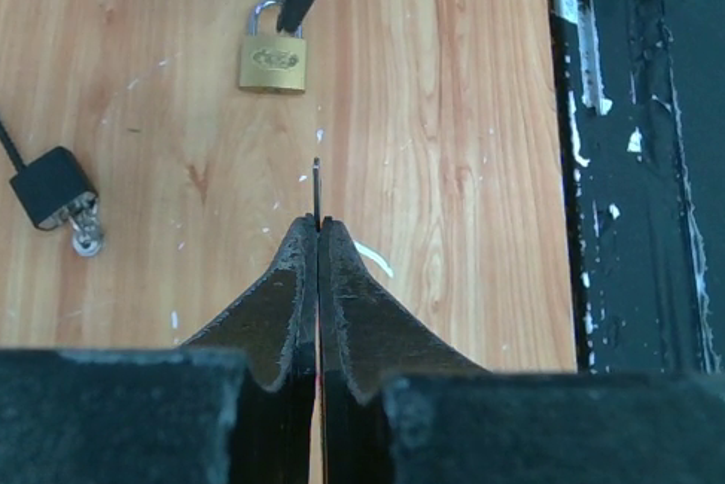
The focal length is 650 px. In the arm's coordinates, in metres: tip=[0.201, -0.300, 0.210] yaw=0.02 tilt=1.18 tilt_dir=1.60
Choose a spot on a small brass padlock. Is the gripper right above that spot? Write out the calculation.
Small brass padlock: pixel (273, 54)
Going straight down, the gripper lands at: (321, 296)
Gap right in the image: about -0.029 m
Gap up in the image: about 0.133 m
Image right, in the arm's axes = (cos(yaw), sin(yaw)) = (cos(0.02), sin(0.02)) = (1.000, 0.020)
Image up, in the arm's axes = (-sin(yaw), cos(yaw)) = (-0.020, 1.000)
Move = gap right * image right + gap up * image up = -0.029 * (1.000, 0.020) + 0.133 * (-0.020, 1.000) = (-0.032, 0.132) m
Goal = tip + move = (0.201, -0.300) + (-0.032, 0.132) = (0.169, -0.168) m
Length of the move = sqrt((-0.032)^2 + 0.132^2) = 0.136 m
Lined up (within 0.02 m)? 0.136 >= 0.02, so no
